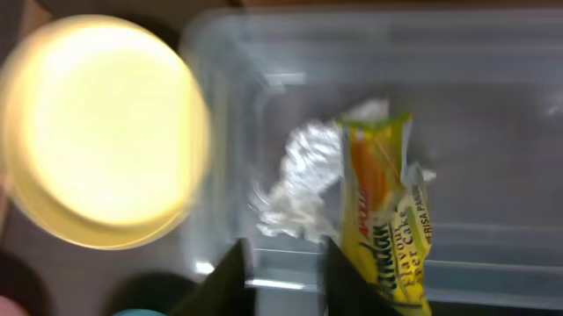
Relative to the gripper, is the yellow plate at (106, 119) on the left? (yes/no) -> yes
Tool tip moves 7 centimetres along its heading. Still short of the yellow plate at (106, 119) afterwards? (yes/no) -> yes
